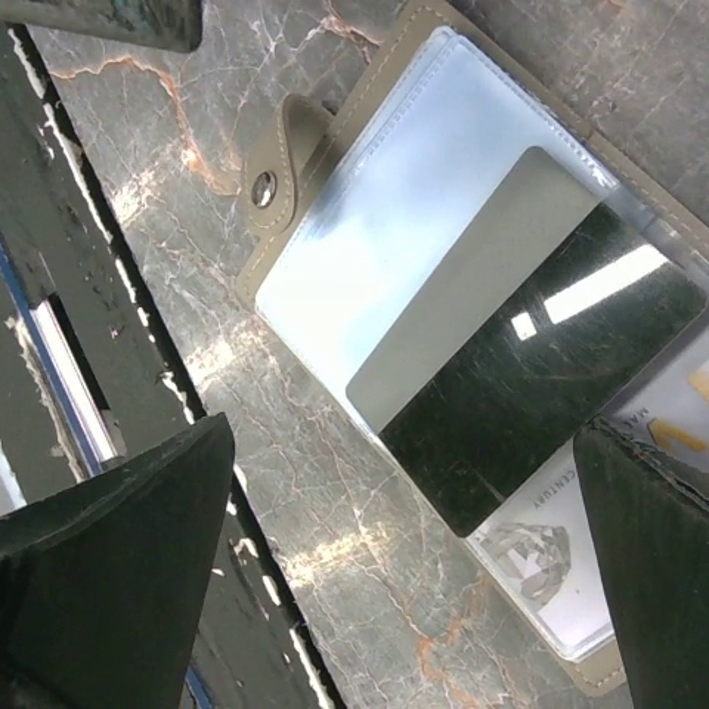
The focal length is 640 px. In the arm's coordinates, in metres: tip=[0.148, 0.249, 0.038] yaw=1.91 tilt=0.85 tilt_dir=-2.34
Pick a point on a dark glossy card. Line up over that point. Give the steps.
Dark glossy card: at (606, 303)
Going straight down, the gripper lands at: (439, 409)
Gap right in the picture ~ 0.041 m
Gap up in the picture ~ 0.030 m
Picture right, in the arm's axes = (cos(yaw), sin(yaw)) = (cos(1.91), sin(1.91)) = (-0.333, 0.943)
Picture up, in the arm's axes = (-sin(yaw), cos(yaw)) = (-0.943, -0.333)
Move = gap right * picture right + gap up * picture up = 0.041 * (-0.333, 0.943) + 0.030 * (-0.943, -0.333) = (-0.042, 0.029) m
Target = tip + move = (0.148, 0.249) + (-0.042, 0.029) = (0.106, 0.278) m
Distance to move = sqrt((-0.042)**2 + 0.029**2) = 0.051 m
Already lined up (within 0.02 m)? 0.051 >= 0.02, so no
